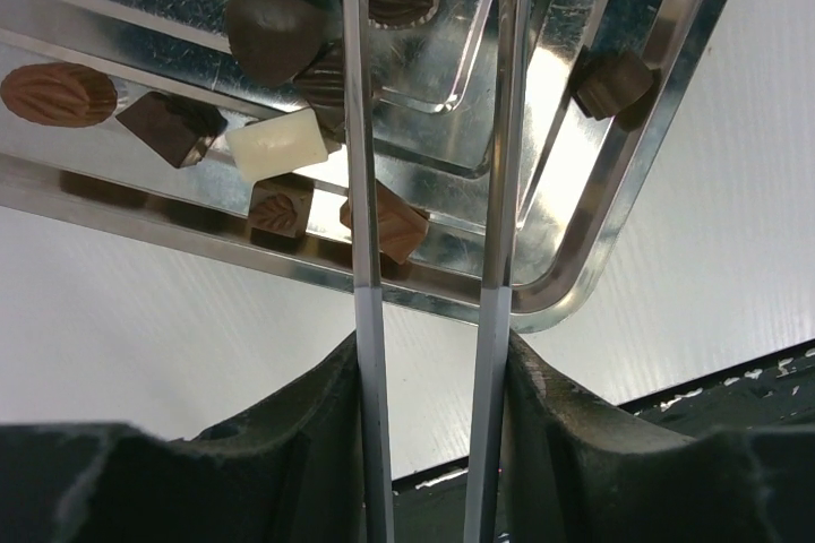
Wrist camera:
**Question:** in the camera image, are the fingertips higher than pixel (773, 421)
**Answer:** yes

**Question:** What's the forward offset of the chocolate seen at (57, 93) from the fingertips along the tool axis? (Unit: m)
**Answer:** 0.085 metres

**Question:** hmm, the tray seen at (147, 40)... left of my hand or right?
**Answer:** left

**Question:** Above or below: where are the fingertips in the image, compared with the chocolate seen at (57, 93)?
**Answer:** below

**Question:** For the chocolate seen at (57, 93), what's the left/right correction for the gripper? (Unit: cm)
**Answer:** 13.9 centimetres to the left

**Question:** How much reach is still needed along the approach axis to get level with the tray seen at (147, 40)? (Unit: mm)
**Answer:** 110 millimetres

